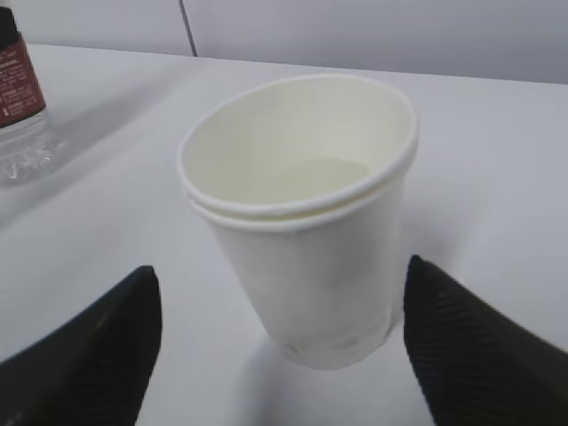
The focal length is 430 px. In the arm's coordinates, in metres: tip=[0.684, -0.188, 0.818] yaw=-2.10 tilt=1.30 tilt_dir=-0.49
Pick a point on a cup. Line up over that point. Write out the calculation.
Cup: at (302, 223)
Where the gripper would land: (305, 391)
Gap right in the image ~ 0.008 m
Gap up in the image ~ 0.013 m
Image right, in the arm's axes = (cos(yaw), sin(yaw)) = (cos(-2.10), sin(-2.10)) = (-0.505, -0.863)
Image up, in the arm's axes = (-sin(yaw), cos(yaw)) = (0.863, -0.505)
Move = gap right * image right + gap up * image up = 0.008 * (-0.505, -0.863) + 0.013 * (0.863, -0.505) = (0.007, -0.013) m
Goal = tip + move = (0.684, -0.188) + (0.007, -0.013) = (0.691, -0.201) m
Distance to move = sqrt(0.007**2 + (-0.013)**2) = 0.015 m
Already lined up (within 0.02 m)? 0.015 < 0.02, so yes
